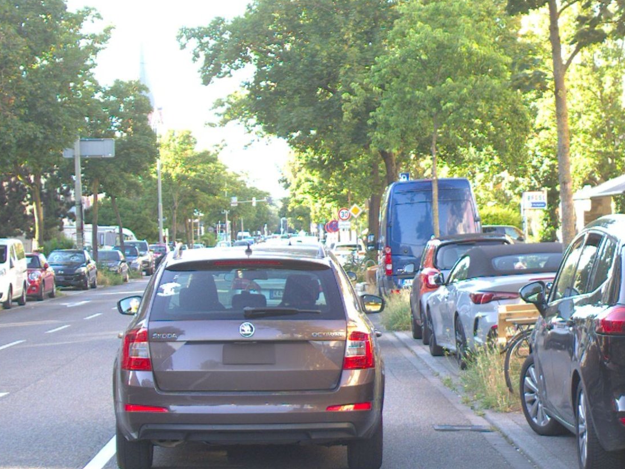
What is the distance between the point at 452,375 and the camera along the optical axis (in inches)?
867

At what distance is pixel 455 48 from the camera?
111 ft

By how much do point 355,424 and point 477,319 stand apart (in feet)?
35.0

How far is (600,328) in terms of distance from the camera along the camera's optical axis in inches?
445

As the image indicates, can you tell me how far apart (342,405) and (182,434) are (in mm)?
955

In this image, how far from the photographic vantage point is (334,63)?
48588 millimetres

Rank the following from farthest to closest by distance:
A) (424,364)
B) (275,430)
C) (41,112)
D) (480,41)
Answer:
1. (41,112)
2. (480,41)
3. (424,364)
4. (275,430)

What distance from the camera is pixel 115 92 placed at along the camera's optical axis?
65.2 meters

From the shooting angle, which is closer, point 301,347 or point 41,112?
point 301,347

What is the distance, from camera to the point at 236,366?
11.4 meters

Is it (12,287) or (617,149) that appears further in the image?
(617,149)

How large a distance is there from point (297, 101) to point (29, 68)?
30.9 feet

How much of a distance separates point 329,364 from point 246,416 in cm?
58

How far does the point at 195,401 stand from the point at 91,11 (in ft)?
170

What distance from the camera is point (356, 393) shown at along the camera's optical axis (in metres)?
11.5

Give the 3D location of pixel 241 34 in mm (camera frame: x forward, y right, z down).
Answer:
(50407, -1836, -5119)

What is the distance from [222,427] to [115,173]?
68172 mm

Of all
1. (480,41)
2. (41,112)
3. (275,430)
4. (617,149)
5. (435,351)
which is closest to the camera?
(275,430)

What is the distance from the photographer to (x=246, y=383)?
37.5 feet

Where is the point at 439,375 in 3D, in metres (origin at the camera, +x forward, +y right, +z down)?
(22.13, 1.45, 1.59)

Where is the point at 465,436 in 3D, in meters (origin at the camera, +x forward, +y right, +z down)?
(14.98, 1.17, 1.55)

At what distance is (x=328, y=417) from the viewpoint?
11.4 metres

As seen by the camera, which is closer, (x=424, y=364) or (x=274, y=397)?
(x=274, y=397)
